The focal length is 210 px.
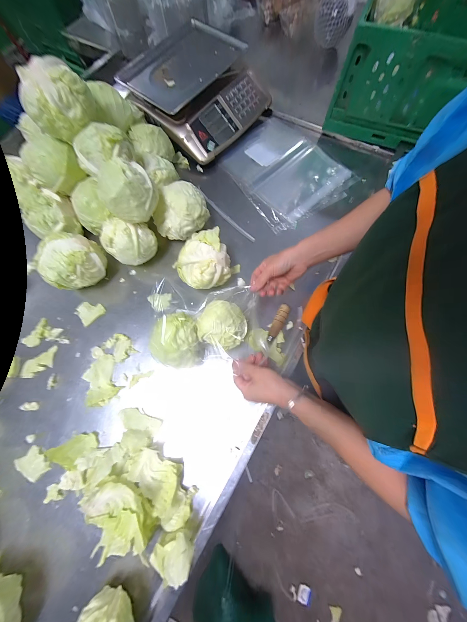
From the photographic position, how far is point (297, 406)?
0.304 m

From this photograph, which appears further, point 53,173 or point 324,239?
point 53,173

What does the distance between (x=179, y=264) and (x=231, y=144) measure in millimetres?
466

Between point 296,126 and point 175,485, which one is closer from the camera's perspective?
point 175,485

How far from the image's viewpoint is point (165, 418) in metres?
0.462

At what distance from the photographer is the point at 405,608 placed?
947mm

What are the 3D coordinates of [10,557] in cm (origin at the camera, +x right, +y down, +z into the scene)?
(-42.5, 47.0, 39.6)

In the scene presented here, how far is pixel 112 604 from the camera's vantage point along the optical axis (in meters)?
0.330

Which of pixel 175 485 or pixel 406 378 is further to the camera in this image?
pixel 175 485

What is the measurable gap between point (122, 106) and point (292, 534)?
1778 mm

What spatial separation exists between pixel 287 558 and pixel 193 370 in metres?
1.217

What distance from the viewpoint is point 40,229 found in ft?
1.705

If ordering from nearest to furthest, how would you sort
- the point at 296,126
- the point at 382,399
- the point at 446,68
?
the point at 382,399 < the point at 446,68 < the point at 296,126

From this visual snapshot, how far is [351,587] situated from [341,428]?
136.2cm

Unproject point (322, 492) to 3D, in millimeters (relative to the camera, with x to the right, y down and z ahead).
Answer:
(457, 930, 1067)

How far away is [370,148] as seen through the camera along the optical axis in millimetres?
666

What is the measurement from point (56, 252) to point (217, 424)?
0.516 m

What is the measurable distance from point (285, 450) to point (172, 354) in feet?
3.558

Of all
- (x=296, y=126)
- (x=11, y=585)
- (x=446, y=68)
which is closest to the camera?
(x=11, y=585)

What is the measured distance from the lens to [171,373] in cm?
48.6

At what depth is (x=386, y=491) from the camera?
0.778 feet

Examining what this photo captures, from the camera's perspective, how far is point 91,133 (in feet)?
1.403

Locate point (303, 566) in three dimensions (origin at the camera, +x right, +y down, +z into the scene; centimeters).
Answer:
(33.1, 121.8, 99.0)
